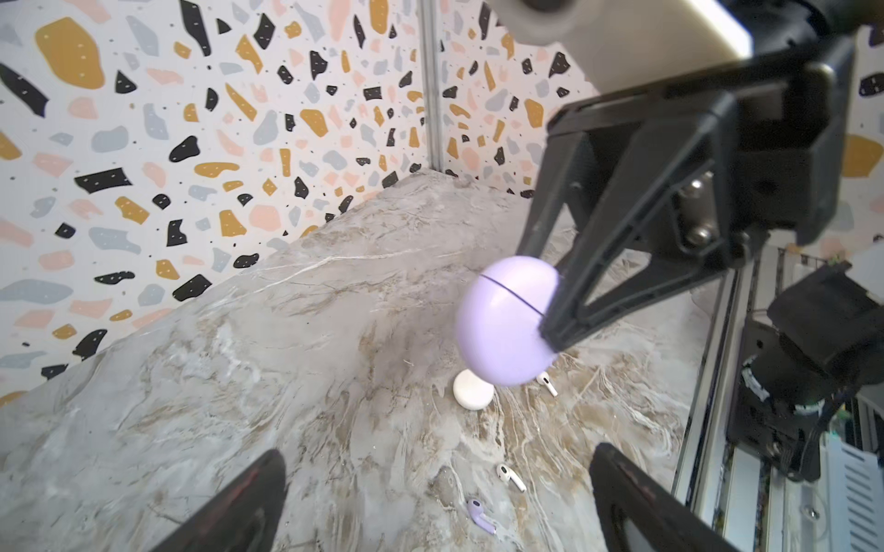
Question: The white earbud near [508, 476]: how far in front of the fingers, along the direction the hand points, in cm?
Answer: 14.3 centimetres from the fingertips.

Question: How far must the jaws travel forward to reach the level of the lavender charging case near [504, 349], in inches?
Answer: Around 1.2 inches to go.

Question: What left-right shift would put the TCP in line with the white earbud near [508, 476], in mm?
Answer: Looks like 77 millimetres to the right.

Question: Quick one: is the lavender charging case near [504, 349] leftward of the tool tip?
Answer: No.

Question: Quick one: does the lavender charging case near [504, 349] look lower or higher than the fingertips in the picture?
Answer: In the picture, the lavender charging case near [504, 349] appears higher than the fingertips.

